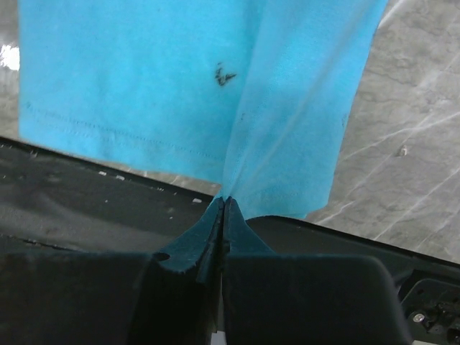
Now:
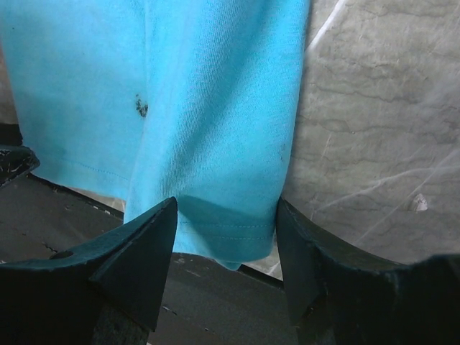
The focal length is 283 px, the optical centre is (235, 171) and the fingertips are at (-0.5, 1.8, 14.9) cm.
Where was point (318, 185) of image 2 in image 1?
[347, 140]
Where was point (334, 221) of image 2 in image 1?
[352, 166]
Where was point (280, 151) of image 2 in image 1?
[343, 118]
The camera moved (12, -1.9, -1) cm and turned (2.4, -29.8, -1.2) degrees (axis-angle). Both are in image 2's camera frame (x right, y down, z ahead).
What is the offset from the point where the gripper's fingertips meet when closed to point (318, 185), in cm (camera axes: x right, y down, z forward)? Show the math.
Match in image 1: (347, 140)
Lens distortion: small
Without the rotation = (347, 140) rotated by (-2.4, 29.8, 1.2) degrees = (589, 146)
Parallax in x = 589 - 318 = 271 px
Pixels from centre = 589 - 235 = 354 px
Depth = (focal length * move right - pixels from centre * move ahead) / parallax = (283 * 12 - 354 * (-1)) / 271 = (3396 - (-354)) / 271 = 3750 / 271 = 13.8 cm
Right of the camera = (x - centre x) * depth / focal length = (318 - 235) * 13.8 / 283 = 4.0 cm
Down from the camera = (y - centre y) * depth / focal length = (185 - 171) * 13.8 / 283 = 0.7 cm
Offset = (right, down, depth) - fingertips = (4.0, 0.7, 13.8) - (-0.5, 1.8, 14.9) = (4.5, -1.1, -1.1) cm
Between the fingers? maybe
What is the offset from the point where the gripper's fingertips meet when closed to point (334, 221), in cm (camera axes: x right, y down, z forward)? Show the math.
Match in image 1: (352, 166)
Lens distortion: small
Without the rotation = (352, 166) rotated by (-2.4, 29.8, 1.2) degrees = (601, 184)
Parallax in x = 601 - 334 = 267 px
Pixels from centre = 601 - 235 = 366 px
Depth = (focal length * move right - pixels from centre * move ahead) / parallax = (283 * 12 - 366 * (-1)) / 267 = (3396 - (-366)) / 267 = 3762 / 267 = 14.1 cm
Right of the camera = (x - centre x) * depth / focal length = (334 - 235) * 14.1 / 283 = 4.9 cm
Down from the camera = (y - centre y) * depth / focal length = (221 - 171) * 14.1 / 283 = 2.5 cm
Offset = (right, down, depth) - fingertips = (4.9, 2.5, 14.1) - (-0.5, 1.8, 14.9) = (5.4, 0.7, -0.8) cm
Between the fingers? no
